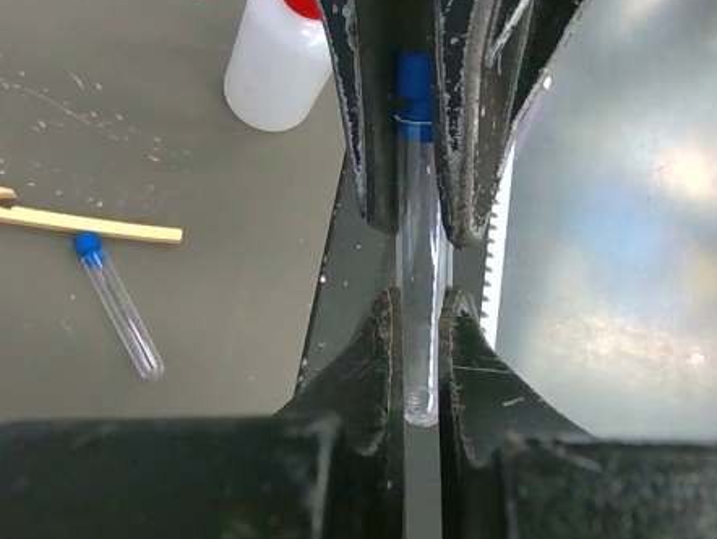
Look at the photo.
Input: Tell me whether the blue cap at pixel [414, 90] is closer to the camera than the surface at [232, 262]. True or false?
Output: True.
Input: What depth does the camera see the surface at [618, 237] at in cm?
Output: Estimated at 50.3cm.
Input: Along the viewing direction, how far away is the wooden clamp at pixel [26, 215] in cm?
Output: 35.1cm.
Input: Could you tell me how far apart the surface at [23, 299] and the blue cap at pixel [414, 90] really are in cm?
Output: That's roughly 30.4cm.
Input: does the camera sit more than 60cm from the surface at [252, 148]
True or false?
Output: False.
